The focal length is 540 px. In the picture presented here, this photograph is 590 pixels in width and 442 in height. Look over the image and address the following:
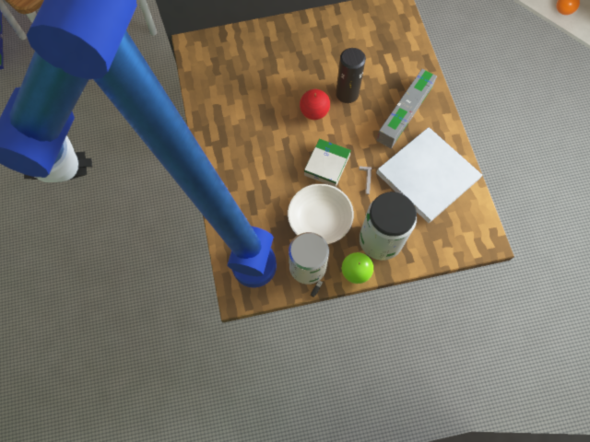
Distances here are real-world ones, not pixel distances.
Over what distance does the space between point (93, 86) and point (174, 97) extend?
12.93 inches

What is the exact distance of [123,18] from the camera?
45.9 cm

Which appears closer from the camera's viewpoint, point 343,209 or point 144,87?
point 144,87

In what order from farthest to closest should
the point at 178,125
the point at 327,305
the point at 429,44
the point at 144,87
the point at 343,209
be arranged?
the point at 327,305 → the point at 429,44 → the point at 343,209 → the point at 178,125 → the point at 144,87

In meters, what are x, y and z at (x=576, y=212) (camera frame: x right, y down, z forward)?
(0.966, -0.030, 1.881)

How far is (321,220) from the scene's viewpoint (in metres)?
1.12

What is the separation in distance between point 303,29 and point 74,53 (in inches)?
36.94

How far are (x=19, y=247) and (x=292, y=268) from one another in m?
1.26

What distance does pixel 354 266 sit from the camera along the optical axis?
1032 mm

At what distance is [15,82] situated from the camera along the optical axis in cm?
208.4

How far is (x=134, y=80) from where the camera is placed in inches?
20.03

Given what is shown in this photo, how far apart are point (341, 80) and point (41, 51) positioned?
2.580 ft

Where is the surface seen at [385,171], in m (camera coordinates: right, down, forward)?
(0.191, -0.104, 1.143)

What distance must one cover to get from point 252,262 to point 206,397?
34.41 inches

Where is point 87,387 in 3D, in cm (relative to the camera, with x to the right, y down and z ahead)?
(-65.5, 52.4, 167.2)

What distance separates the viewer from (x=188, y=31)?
1.30 meters

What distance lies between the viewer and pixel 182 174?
0.67 metres

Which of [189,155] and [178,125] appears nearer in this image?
[178,125]

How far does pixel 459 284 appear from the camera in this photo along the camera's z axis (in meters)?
1.79

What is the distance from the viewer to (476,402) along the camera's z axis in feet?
5.44

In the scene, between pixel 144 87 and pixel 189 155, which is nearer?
pixel 144 87

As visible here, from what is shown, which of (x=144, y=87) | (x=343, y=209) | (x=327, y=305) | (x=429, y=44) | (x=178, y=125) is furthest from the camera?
(x=327, y=305)

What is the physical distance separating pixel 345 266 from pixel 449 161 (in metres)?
0.33
